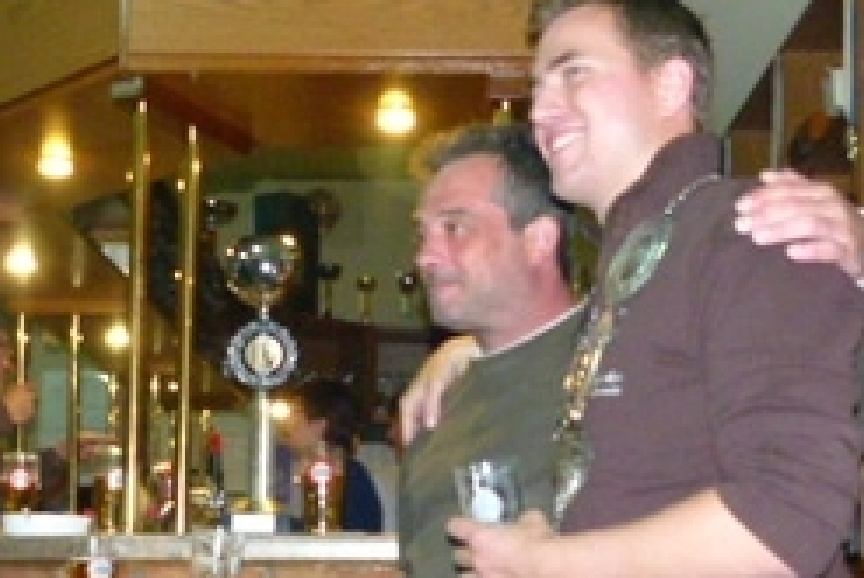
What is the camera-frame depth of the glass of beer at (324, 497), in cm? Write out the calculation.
Opposite edges: (322, 447), (322, 535)
Real size parallel to the image plane ≈ 13.7 cm
Apparent size = 535 − 447 = 88 px
Focal length ≈ 1520 px
Distance from the camera = focal length × real size / apparent size = 1520 × 13.7 / 88 = 236.6 cm
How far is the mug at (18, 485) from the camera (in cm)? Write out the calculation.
Opposite edges: (19, 449), (21, 512)
Real size parallel to the image plane ≈ 10.7 cm
Apparent size = √((21 − 19)² + (512 − 449)²) = 63 px
Distance from the camera = focal length × real size / apparent size = 1520 × 10.7 / 63 = 258.2 cm
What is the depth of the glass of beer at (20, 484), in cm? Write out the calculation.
Opposite edges: (18, 448), (22, 511)
Real size parallel to the image plane ≈ 10.7 cm
Apparent size = √((22 − 18)² + (511 − 448)²) = 63 px
Distance from the camera = focal length × real size / apparent size = 1520 × 10.7 / 63 = 258.2 cm
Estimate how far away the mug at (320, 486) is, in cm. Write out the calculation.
Opposite edges: (322, 447), (322, 535)
Real size parallel to the image plane ≈ 13.7 cm
Apparent size = 535 − 447 = 88 px
Distance from the camera = focal length × real size / apparent size = 1520 × 13.7 / 88 = 236.6 cm
